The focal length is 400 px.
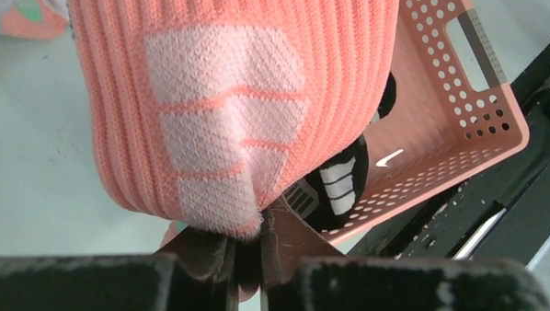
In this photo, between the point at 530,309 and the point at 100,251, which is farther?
the point at 100,251

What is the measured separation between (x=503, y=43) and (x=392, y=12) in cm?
50.9

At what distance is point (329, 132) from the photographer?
99mm

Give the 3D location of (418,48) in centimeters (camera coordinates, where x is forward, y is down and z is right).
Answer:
(45.8, -12.4, 16.5)

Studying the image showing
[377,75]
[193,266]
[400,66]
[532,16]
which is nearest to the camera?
[193,266]

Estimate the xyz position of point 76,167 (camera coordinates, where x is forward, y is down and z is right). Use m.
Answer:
(0.350, 0.010, -0.181)

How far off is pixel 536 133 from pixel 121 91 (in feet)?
1.819

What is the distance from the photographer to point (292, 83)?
0.286 feet

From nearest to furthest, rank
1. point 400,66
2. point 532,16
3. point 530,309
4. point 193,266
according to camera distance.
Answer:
point 530,309, point 193,266, point 400,66, point 532,16

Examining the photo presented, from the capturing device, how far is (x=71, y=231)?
0.343 meters

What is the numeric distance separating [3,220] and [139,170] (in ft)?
1.054

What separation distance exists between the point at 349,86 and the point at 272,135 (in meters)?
0.022

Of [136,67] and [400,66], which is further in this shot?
[400,66]

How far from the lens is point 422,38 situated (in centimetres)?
45.1

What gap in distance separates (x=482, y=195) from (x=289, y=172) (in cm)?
44.1

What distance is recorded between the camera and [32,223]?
33.5 cm

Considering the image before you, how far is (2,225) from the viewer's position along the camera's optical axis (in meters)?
0.328

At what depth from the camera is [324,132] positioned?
98mm

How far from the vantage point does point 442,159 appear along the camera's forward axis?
44.2 centimetres

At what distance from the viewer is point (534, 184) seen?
48.9cm

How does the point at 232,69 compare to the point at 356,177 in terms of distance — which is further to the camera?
the point at 356,177

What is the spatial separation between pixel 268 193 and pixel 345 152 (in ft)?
0.813

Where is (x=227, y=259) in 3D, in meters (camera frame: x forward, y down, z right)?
(0.077, 0.020, -0.009)
